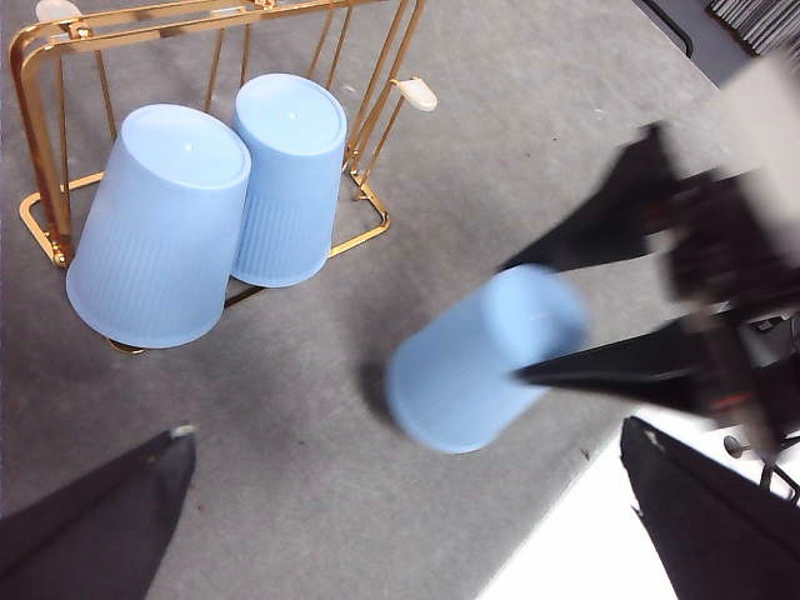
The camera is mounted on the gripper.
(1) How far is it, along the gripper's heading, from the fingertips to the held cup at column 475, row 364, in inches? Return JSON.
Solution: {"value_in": 5.9}
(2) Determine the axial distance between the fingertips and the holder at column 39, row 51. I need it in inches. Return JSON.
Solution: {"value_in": 5.3}
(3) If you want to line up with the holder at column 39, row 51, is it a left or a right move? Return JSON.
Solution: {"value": "left"}
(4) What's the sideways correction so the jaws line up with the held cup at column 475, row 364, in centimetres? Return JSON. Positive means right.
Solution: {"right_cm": 3.2}
